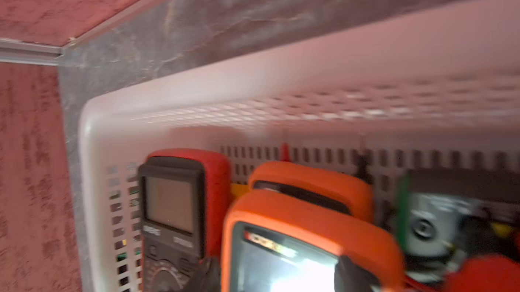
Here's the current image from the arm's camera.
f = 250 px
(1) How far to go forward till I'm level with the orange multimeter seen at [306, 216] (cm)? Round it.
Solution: 2
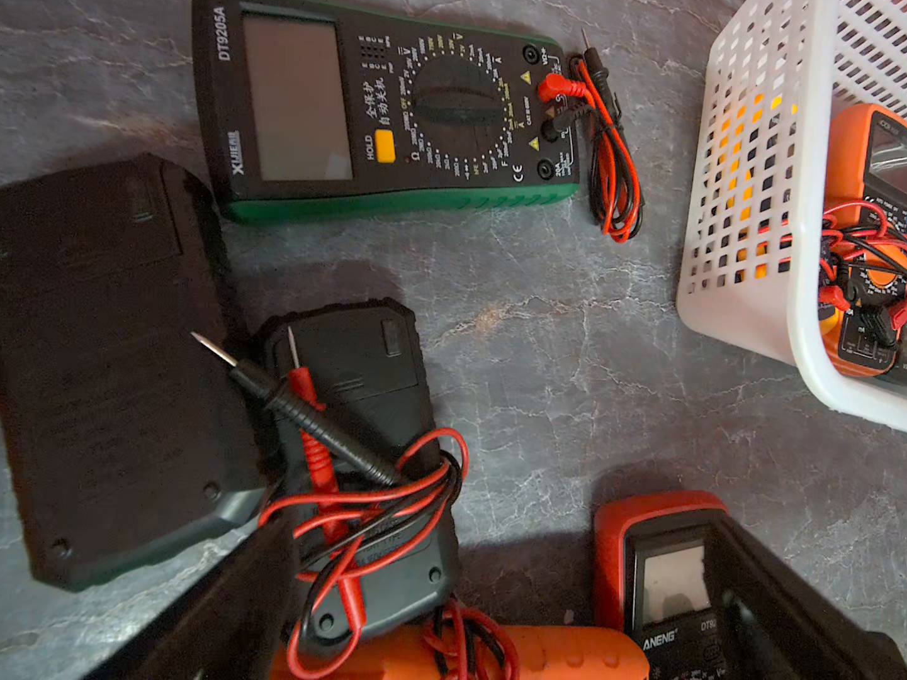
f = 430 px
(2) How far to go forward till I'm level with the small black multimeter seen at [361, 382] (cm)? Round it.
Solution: 7
